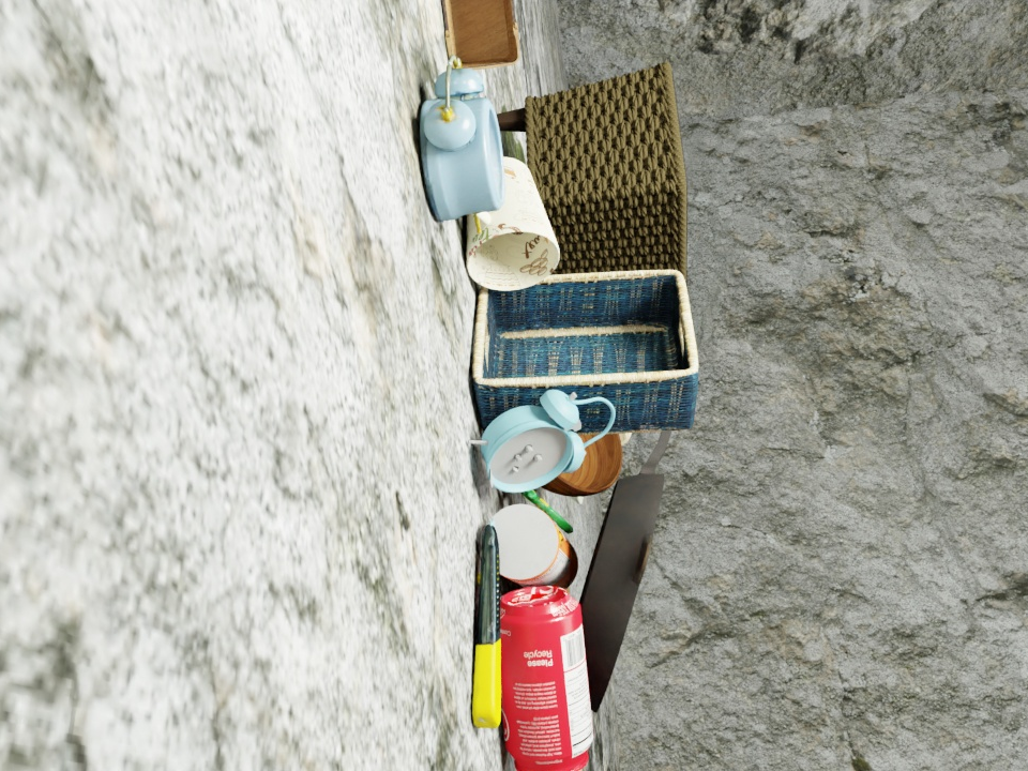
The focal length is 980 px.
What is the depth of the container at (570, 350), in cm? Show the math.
Opposite edges: (471, 354), (697, 354)
Physical size across the view: about 20.0 cm
Apparent size = 697 - 471 = 226 px
Depth = focal length * physical size / apparent size = 980 * 20.0 / 226 = 86.7 cm
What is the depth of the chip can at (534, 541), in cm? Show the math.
Opposite edges: (498, 552), (575, 552)
Physical size across the view: about 7.1 cm
Apparent size = 575 - 498 = 77 px
Depth = focal length * physical size / apparent size = 980 * 7.1 / 77 = 90.4 cm
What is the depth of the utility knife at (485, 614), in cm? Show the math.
Opposite edges: (487, 524), (487, 727)
Physical size across the view: about 15.5 cm
Apparent size = 727 - 524 = 203 px
Depth = focal length * physical size / apparent size = 980 * 15.5 / 203 = 74.8 cm
